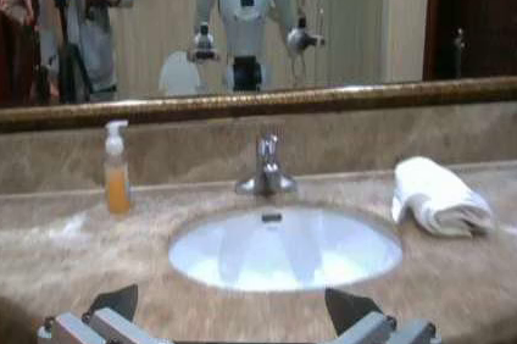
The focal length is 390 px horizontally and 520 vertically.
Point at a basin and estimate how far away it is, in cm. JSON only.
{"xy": [287, 247], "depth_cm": 80.1}
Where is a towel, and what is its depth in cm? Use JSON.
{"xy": [439, 197], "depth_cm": 71.3}
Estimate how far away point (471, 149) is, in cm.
100.5
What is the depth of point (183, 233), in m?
0.826
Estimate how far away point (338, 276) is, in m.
0.643
